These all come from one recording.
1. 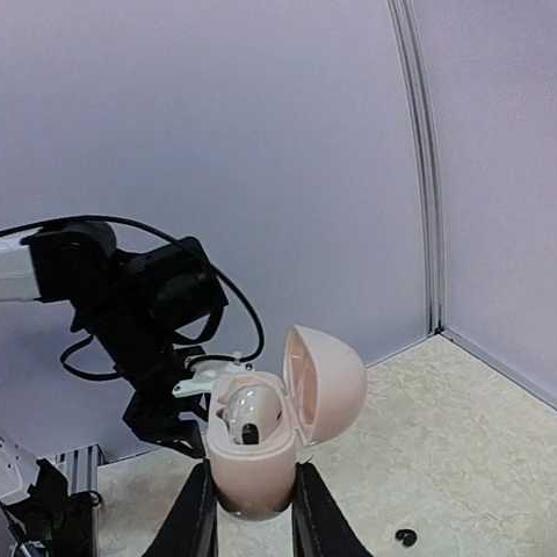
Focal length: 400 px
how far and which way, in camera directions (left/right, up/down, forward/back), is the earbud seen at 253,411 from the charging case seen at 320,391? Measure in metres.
left 0.014 m, down 0.006 m, forward 0.005 m

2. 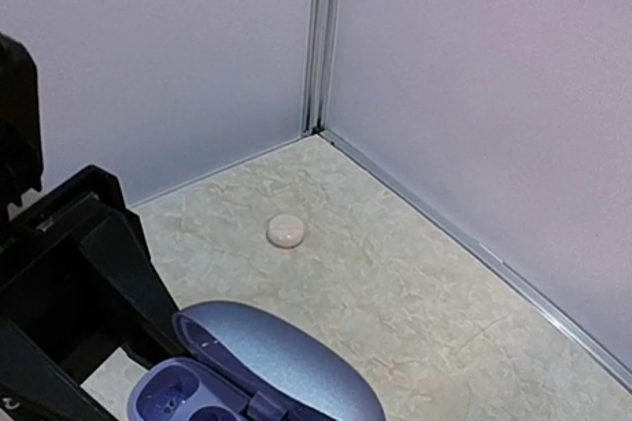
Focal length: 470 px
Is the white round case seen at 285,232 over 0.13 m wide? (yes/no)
no

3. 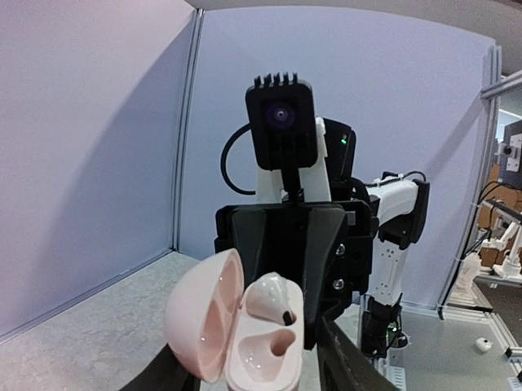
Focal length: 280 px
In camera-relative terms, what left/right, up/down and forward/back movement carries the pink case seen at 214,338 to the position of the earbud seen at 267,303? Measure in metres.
right 0.015 m, up 0.006 m, forward 0.014 m

